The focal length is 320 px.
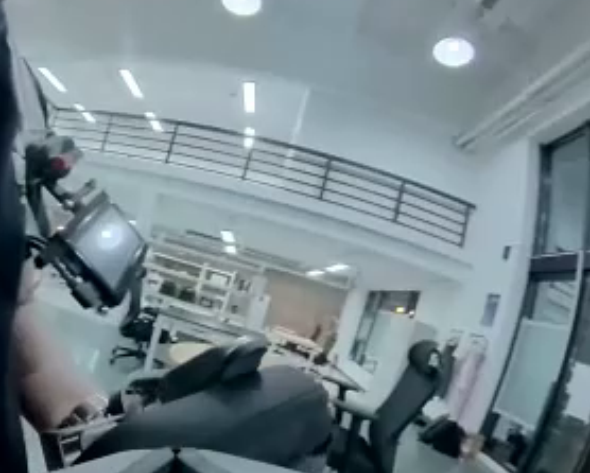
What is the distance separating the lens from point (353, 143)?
4.839m

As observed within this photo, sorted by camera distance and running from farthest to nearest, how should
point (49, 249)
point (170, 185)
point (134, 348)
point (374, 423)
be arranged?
point (170, 185) → point (134, 348) → point (374, 423) → point (49, 249)

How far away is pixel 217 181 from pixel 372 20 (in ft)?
9.241

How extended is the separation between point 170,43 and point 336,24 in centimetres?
208.8

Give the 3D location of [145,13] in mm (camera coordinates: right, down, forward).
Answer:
(-1632, -2914, 3478)

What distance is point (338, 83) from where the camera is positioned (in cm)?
448.9

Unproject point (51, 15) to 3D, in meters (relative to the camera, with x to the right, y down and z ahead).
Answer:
(-2.905, -3.200, 3.190)

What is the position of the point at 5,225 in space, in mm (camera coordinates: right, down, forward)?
(-163, -14, 138)

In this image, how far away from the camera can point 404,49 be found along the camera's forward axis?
3952 mm

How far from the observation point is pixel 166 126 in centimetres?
472.7

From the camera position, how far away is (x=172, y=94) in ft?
15.182

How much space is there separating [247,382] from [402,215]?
4890 millimetres

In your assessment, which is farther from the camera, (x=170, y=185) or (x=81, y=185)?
(x=170, y=185)

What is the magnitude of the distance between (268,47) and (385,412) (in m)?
4.195

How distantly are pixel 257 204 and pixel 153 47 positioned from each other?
2620 millimetres

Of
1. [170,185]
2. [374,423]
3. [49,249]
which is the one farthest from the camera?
[170,185]

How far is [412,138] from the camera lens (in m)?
4.918

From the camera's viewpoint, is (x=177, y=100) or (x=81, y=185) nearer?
(x=81, y=185)

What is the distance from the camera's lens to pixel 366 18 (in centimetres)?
365.2

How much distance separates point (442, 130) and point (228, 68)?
3.175m

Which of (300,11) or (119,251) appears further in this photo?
(300,11)

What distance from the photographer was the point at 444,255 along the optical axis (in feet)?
15.447

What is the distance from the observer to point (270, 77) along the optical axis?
4.434 metres
